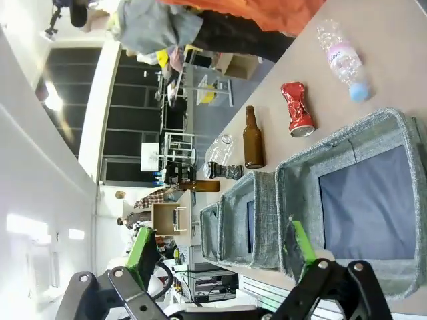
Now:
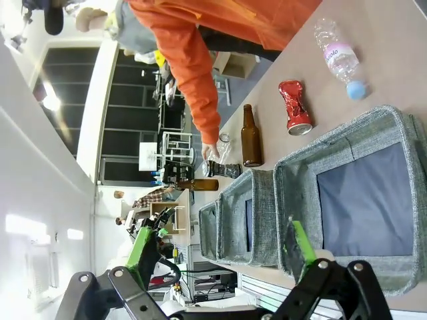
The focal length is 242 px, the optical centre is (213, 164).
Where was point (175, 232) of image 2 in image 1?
[177, 233]
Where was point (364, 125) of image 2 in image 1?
[367, 127]
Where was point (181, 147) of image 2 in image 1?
[183, 147]
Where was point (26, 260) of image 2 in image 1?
[27, 259]
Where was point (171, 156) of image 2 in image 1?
[173, 156]
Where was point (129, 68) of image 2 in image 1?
[131, 68]
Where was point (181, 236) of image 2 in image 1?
[183, 237]
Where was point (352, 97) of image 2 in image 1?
[355, 99]
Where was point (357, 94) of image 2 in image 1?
[360, 96]
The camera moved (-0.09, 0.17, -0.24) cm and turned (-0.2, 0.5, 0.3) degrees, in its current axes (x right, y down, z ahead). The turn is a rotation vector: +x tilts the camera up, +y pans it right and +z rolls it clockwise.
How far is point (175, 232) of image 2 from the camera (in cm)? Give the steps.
In image 1: (177, 233)
Lens distortion: small
Without the rotation = (177, 233) rotated by (0.2, -0.5, -0.3) degrees = (175, 232)
Parallax in x = 175 - 175 = 0 px, too small to triangulate
Depth by eye ≈ 248.8 cm
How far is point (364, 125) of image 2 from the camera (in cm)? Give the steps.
In image 1: (367, 127)
Lens distortion: too large to triangulate
Depth by eye ≈ 27.2 cm
